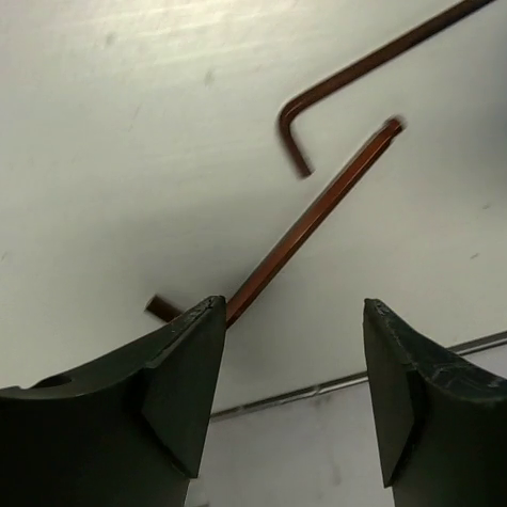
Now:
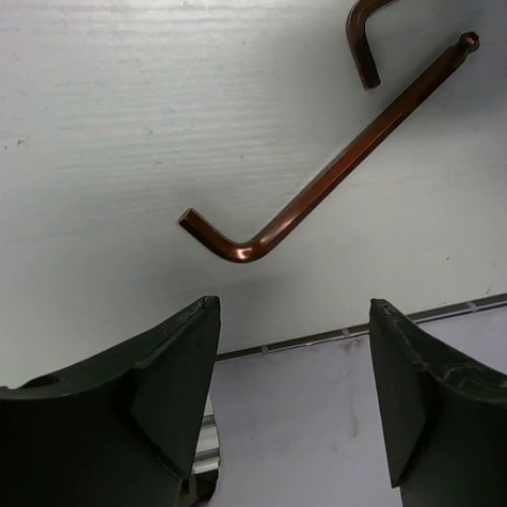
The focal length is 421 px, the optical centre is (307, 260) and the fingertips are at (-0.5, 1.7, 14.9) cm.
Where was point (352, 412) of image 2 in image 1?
[333, 462]
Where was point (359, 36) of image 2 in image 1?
[287, 136]
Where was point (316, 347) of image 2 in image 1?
[288, 405]
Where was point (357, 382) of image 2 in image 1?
[333, 434]
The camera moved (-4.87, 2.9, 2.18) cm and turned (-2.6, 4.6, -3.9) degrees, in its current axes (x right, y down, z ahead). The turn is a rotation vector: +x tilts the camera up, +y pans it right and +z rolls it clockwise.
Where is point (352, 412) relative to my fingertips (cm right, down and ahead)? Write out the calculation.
In image 1: (333, 462)
Lens distortion: small
With the camera's turn undone = (333, 462) rotated by (2.6, -4.6, 3.9) degrees = (286, 439)
Parallax in x = 286 - 352 = -66 px
Pixels from centre = 286 - 307 = -21 px
Depth = (focal length * move right - pixels from centre * move ahead) / parallax = (421 * (-4.87) - (-21) * 2.18) / (-66) = (-2050.27 - (-45.78)) / (-66) = -2004.49 / (-66) = 30.4 cm
Right of the camera = (x - centre x) * depth / focal length = (352 - 307) * 30.4 / 421 = 3.2 cm
Down from the camera = (y - centre y) * depth / focal length = (412 - 260) * 30.4 / 421 = 11.0 cm
From the fingertips = (right, down, depth) - fingertips = (3.2, 11.0, 30.4) - (-0.5, 1.7, 14.9) = (3.7, 9.3, 15.5) cm
Would closing now pinch that exact spot? no
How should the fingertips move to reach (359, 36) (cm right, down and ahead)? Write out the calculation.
In image 1: (287, 136)
Lens distortion: small
With the camera's turn undone = (287, 136) rotated by (2.6, -4.6, 3.9) degrees = (262, 112)
Parallax in x = 262 - 359 = -97 px
Pixels from centre = 262 - 307 = -45 px
Depth = (focal length * move right - pixels from centre * move ahead) / parallax = (421 * (-4.87) - (-45) * 2.18) / (-97) = (-2050.27 - (-98.1)) / (-97) = -1952.17 / (-97) = 20.1 cm
Right of the camera = (x - centre x) * depth / focal length = (359 - 307) * 20.1 / 421 = 2.5 cm
Down from the camera = (y - centre y) * depth / focal length = (36 - 260) * 20.1 / 421 = -10.7 cm
From the fingertips = (right, down, depth) - fingertips = (2.5, -10.7, 20.1) - (-0.5, 1.7, 14.9) = (3.0, -12.4, 5.2) cm
Would closing now pinch that exact spot? no
